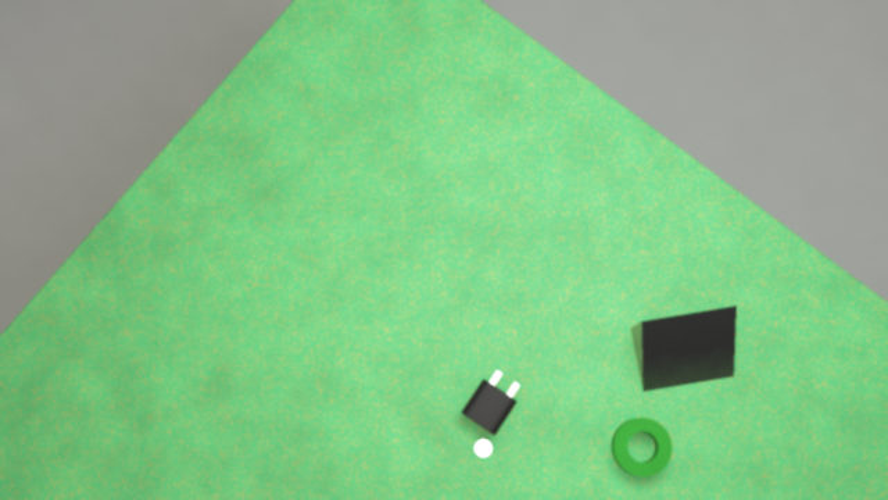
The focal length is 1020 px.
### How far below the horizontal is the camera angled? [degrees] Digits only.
79

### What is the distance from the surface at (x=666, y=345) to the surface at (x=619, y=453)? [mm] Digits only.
123

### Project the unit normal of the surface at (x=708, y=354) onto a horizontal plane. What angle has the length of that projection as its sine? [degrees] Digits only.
43

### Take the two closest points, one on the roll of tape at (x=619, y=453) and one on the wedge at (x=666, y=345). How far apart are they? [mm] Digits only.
28

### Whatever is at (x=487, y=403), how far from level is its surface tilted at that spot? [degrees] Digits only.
0

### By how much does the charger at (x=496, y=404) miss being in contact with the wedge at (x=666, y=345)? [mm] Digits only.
130

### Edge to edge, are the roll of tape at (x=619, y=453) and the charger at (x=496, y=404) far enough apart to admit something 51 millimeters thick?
Yes.

